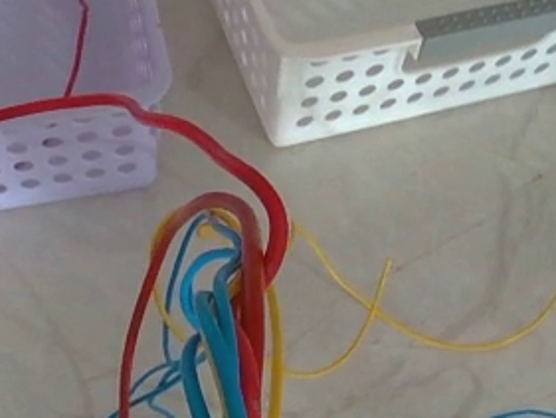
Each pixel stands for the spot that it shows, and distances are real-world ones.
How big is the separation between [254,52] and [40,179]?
11.6 cm

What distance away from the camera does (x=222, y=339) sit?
9.0 cm

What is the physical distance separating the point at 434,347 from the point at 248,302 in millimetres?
268

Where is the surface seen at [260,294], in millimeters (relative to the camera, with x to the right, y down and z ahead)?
(-2, 11, 102)

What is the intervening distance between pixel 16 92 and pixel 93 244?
0.100 metres

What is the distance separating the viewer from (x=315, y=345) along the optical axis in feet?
1.141

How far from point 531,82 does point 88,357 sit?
27.0cm

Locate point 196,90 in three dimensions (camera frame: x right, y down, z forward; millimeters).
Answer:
(-44, -63, 418)

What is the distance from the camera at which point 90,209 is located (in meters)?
0.374

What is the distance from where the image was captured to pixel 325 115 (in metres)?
0.384

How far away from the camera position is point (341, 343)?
34.9cm

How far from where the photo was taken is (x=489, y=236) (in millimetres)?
386

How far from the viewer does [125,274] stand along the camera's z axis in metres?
0.358

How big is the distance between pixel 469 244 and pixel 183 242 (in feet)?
0.457

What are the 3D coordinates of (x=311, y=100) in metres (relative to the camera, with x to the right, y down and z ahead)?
(0.015, -0.050, 0.367)

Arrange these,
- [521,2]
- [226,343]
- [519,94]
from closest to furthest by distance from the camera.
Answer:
[226,343]
[521,2]
[519,94]

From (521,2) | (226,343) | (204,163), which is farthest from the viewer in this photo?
(204,163)

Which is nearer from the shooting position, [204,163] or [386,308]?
[386,308]

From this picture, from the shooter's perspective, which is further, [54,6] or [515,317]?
[54,6]

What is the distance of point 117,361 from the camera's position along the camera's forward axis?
335 mm

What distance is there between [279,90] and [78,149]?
9.4 cm

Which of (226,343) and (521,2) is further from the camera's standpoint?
(521,2)

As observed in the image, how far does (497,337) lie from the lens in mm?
358
